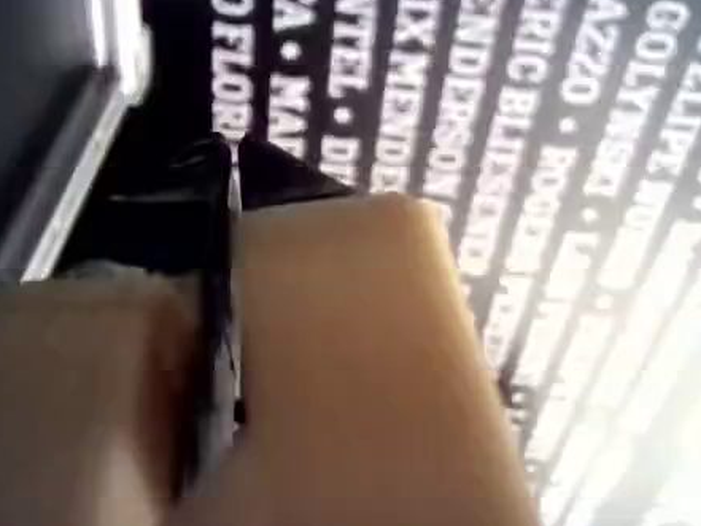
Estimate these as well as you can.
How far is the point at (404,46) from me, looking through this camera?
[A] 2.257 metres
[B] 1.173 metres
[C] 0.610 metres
C
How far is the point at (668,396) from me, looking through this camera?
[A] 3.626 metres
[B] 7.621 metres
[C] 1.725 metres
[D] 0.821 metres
D
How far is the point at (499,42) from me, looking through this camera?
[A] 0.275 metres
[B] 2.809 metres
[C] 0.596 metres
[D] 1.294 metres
C
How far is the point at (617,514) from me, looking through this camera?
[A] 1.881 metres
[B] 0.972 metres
B
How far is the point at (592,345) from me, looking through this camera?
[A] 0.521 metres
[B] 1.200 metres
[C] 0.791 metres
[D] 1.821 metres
C
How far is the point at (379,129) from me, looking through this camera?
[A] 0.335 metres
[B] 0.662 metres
B
